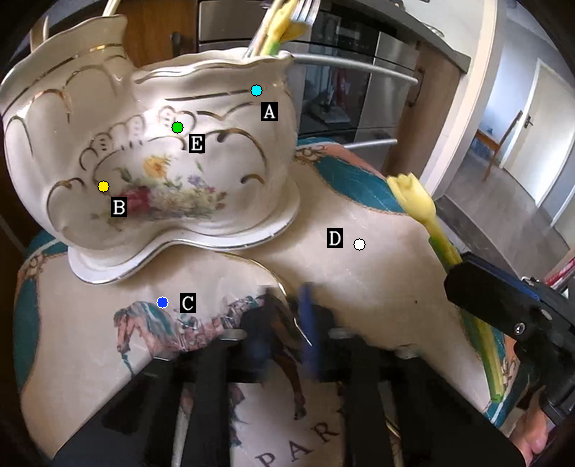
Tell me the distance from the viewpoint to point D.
0.159 m
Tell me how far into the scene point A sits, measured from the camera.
0.073 m
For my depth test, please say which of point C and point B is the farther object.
Point C
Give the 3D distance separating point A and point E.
0.034 m
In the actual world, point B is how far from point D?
0.163 m
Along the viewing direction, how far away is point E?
0.069 m
